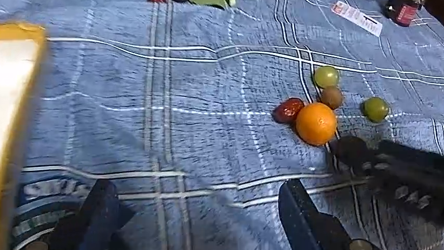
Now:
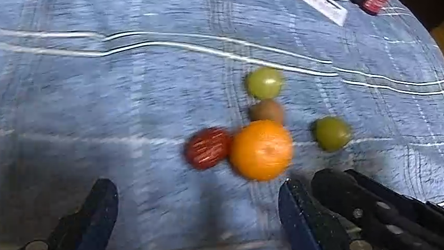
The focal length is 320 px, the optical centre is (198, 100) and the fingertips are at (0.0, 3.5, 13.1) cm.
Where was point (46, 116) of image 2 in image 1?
[186, 98]
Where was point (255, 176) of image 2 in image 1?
[312, 141]
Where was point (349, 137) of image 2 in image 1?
[388, 112]
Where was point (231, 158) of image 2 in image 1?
[297, 127]
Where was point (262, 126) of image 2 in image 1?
[314, 108]
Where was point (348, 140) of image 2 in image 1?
[388, 114]
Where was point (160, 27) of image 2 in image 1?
[250, 42]
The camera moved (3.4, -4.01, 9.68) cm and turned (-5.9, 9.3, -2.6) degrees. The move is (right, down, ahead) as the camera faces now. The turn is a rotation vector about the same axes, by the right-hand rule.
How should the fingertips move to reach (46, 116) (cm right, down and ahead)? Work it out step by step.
Same point in image 1: (186, 98)
Lens distortion: too large to triangulate
Depth by eye ≈ 16.9 cm
Right of the camera ≈ -8.7 cm
Down from the camera ≈ 0.9 cm
Offset = (right, down, depth) - fingertips = (-8.7, 0.9, 16.9) - (0.0, 3.5, 13.1) = (-8.7, -2.6, 3.8) cm
Would closing now pinch that exact spot? no
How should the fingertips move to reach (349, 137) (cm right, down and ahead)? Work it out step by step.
Same point in image 1: (388, 112)
Lens distortion: noticeable, but triangulation still works here
With the camera's turn undone = (388, 112) rotated by (5.9, -9.3, 2.6) degrees = (323, 86)
Disparity in y = 86 - 137 = -51 px
Pixels from centre = 86 - 100 = -14 px
Depth = (focal length · move down - pixels from centre · move ahead) / disparity = (320 · (-4.01) - (-14) · 9.68) / (-51) = (-1283.2 - (-135.52)) / (-51) = -1147.68 / (-51) = 22.5 cm
Right of the camera ≈ 11.6 cm
Down from the camera ≈ 2.8 cm
Offset = (right, down, depth) - fingertips = (11.6, 2.8, 22.5) - (0.0, 3.5, 13.1) = (11.6, -0.7, 9.4) cm
Would closing now pinch that exact spot? no
